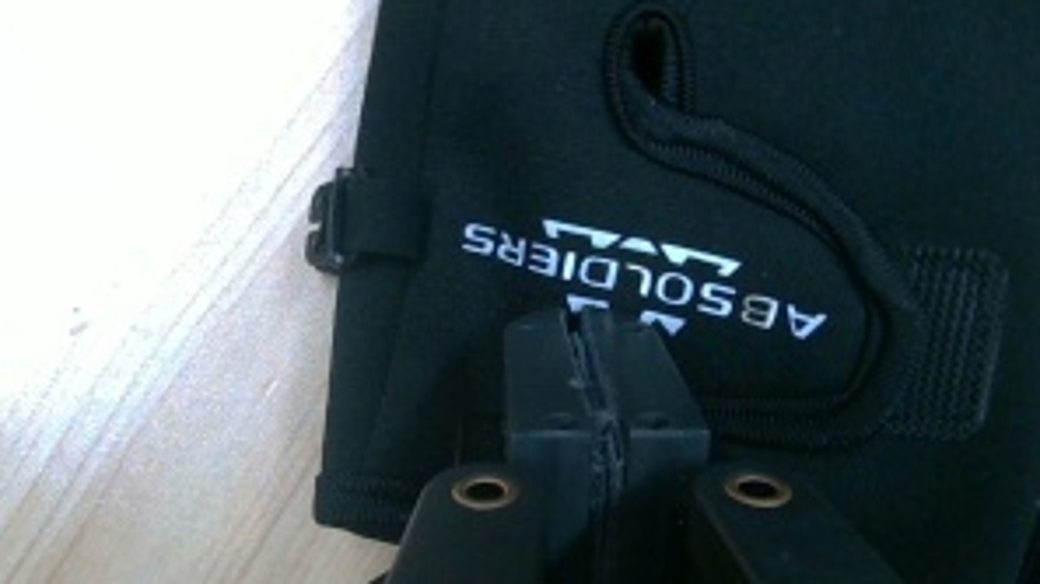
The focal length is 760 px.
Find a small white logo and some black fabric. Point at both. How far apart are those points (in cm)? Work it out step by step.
Small white logo: pixel (611, 267), depth ≈ 9.9 cm
Black fabric: pixel (775, 159), depth ≈ 9.8 cm
Gap across the image ≈ 2.6 cm
Depth gap = 9.9 - 9.8 = 0.1 cm
Straight-line distance = √(gap across the image² + depth gap²) = √(2.6² + 0.1²) = 2.6 cm
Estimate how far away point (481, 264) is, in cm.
9.8
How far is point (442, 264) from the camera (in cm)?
9.8
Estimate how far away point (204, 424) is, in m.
0.117
